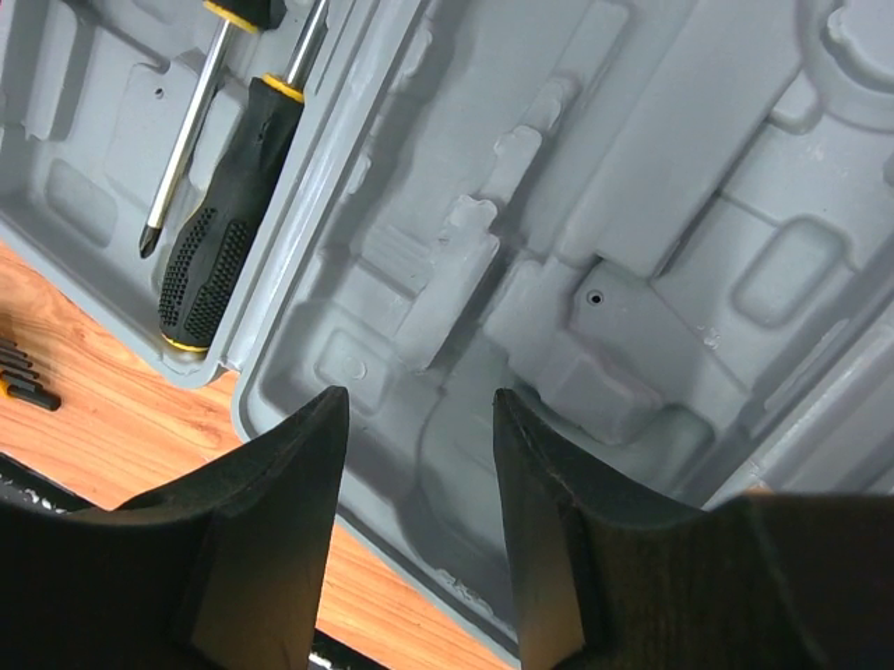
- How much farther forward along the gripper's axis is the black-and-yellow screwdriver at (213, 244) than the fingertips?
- About 0.034 m.
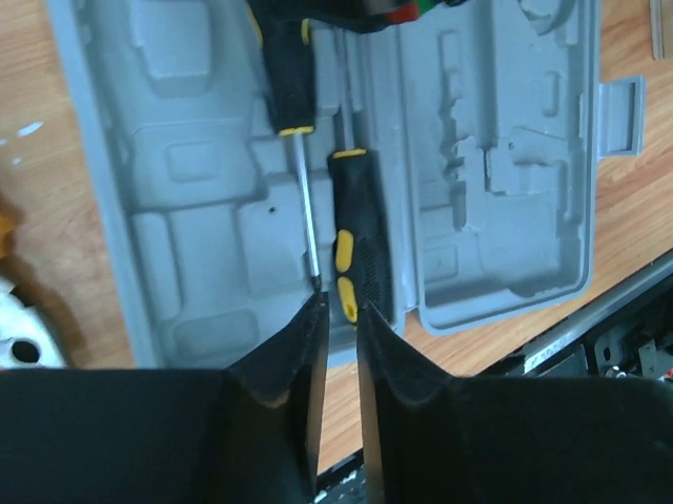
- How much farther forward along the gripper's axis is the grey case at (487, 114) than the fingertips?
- About 0.112 m.
